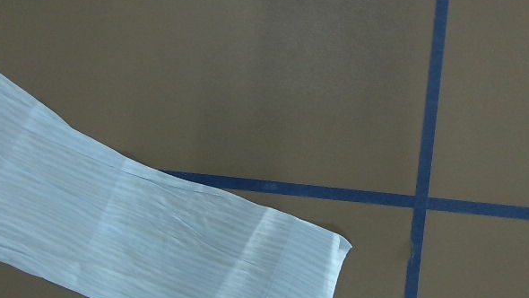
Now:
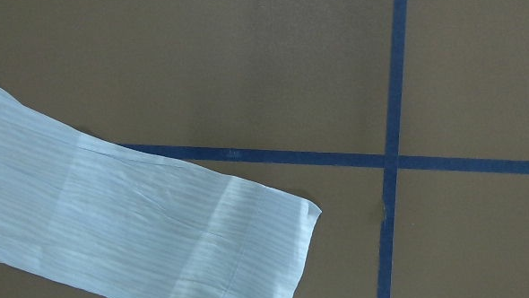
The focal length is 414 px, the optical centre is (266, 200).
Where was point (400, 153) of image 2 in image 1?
[430, 195]
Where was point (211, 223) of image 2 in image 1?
[245, 251]
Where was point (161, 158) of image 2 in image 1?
[201, 186]
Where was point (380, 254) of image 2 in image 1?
[406, 291]
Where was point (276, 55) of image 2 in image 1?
[316, 95]
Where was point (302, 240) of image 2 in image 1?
[332, 273]
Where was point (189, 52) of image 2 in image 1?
[233, 87]
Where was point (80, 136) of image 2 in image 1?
[124, 161]
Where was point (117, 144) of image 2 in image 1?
[159, 171]
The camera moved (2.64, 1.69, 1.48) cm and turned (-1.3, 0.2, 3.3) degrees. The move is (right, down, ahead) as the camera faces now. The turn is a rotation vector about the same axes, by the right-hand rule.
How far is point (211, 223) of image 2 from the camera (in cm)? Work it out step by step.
Same point in image 1: (245, 251)
Lens distortion: small
Without the rotation = (245, 251) rotated by (1.3, -0.2, -3.3) degrees = (246, 243)
Parallax in x = 246 - 211 = 35 px
Pixels from centre = 246 - 266 = -20 px
Depth = (focal length × move right - pixels from centre × move ahead) / parallax = (414 × 2.64 - (-20) × 1.48) / 35 = (1092.96 - (-29.6)) / 35 = 1122.56 / 35 = 32.1 cm
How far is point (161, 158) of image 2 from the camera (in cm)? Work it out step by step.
Same point in image 1: (201, 186)
Lens distortion: small
Without the rotation = (201, 186) rotated by (1.3, -0.2, -3.3) degrees = (198, 180)
Parallax in x = 198 - 161 = 37 px
Pixels from centre = 198 - 266 = -68 px
Depth = (focal length × move right - pixels from centre × move ahead) / parallax = (414 × 2.64 - (-68) × 1.48) / 37 = (1092.96 - (-100.64)) / 37 = 1193.6 / 37 = 32.3 cm
